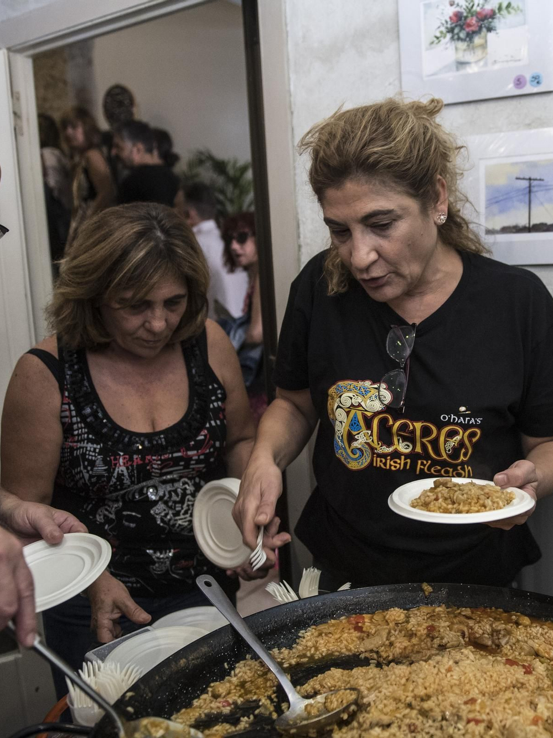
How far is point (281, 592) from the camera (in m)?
1.75
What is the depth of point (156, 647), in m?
1.66
